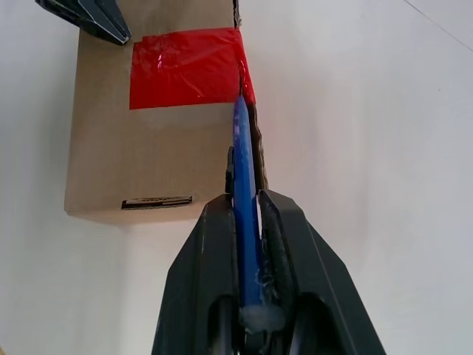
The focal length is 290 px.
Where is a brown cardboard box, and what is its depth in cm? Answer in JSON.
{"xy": [145, 158], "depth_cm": 13.6}
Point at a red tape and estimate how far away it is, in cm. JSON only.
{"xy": [196, 66], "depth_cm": 14.8}
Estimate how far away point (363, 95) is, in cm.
21.6
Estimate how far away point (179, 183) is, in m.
0.132
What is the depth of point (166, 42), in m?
0.153
